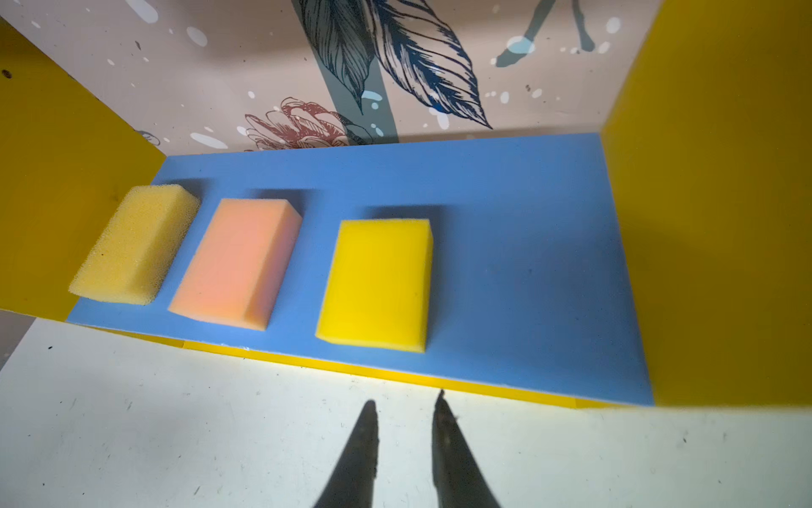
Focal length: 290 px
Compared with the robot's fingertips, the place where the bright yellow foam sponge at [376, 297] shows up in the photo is higher.
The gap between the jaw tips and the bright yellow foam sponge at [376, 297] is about 10.0 centimetres.
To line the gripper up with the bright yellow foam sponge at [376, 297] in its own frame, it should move 1.7 centimetres to the left and 2.4 centimetres down.
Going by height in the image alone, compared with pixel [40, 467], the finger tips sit higher.
